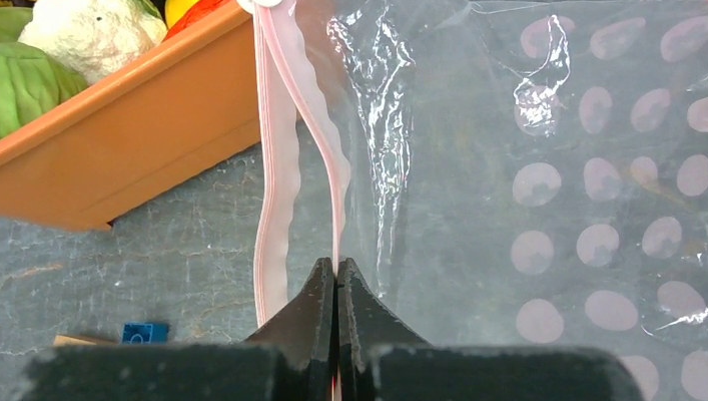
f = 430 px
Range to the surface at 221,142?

14.4in

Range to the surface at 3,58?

10.7in

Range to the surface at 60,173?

12.3in

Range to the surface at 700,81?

12.9in

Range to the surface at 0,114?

10.5in

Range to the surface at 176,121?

12.4in

